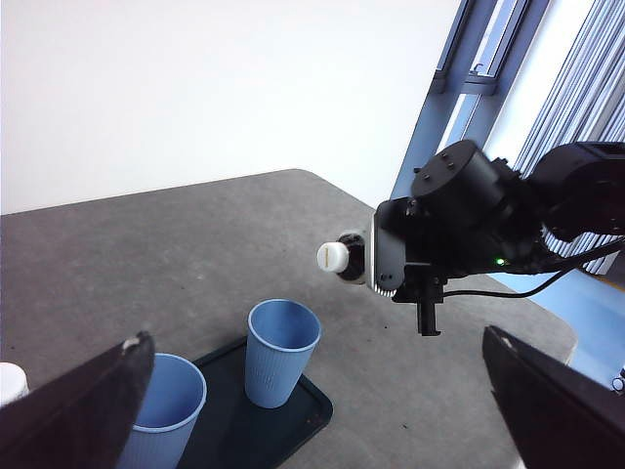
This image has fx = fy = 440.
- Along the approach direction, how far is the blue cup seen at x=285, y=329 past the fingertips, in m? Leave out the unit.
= 0.364
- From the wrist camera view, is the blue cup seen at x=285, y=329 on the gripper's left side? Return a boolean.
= true
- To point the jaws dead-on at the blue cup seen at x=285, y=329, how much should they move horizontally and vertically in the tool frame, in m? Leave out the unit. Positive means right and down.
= (-0.043, 0.228)
